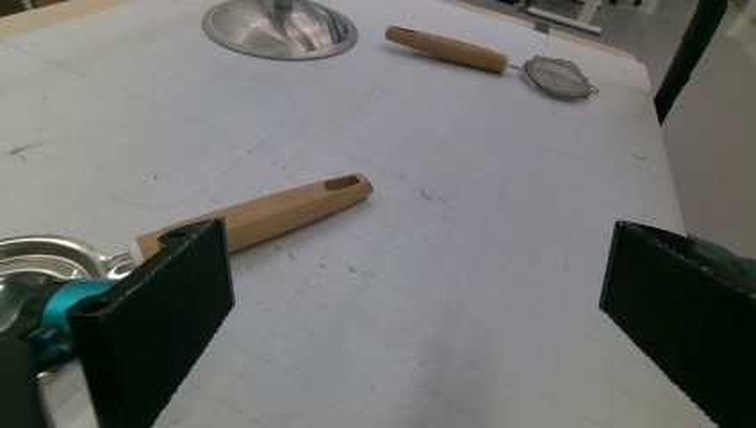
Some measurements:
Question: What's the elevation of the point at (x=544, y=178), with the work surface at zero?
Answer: 0.000 meters

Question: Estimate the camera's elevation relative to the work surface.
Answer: 0.158 meters

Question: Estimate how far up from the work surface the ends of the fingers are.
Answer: 0.074 meters

